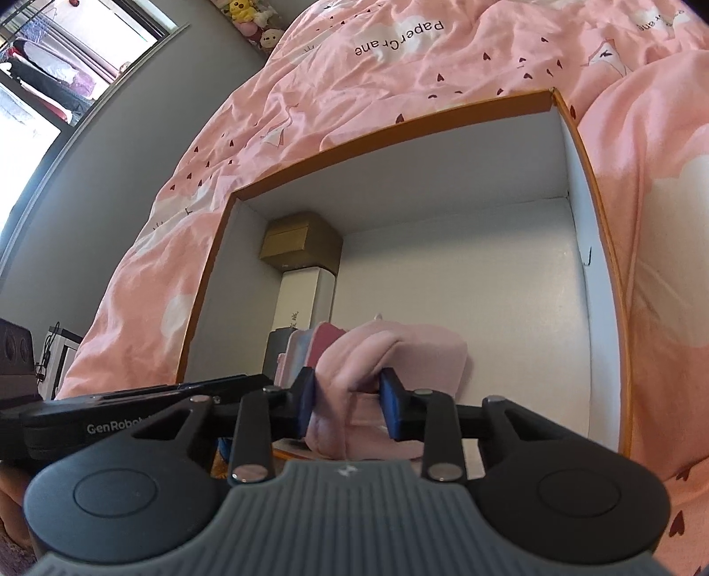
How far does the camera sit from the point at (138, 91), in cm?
116.5
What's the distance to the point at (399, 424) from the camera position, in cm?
8.6
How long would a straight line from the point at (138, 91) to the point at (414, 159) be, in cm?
172.7
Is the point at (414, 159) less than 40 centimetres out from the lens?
yes
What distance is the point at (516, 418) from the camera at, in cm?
7.6
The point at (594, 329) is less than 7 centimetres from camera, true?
no
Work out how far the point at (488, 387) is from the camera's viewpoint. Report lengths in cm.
22.0
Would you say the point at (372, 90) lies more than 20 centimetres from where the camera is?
yes
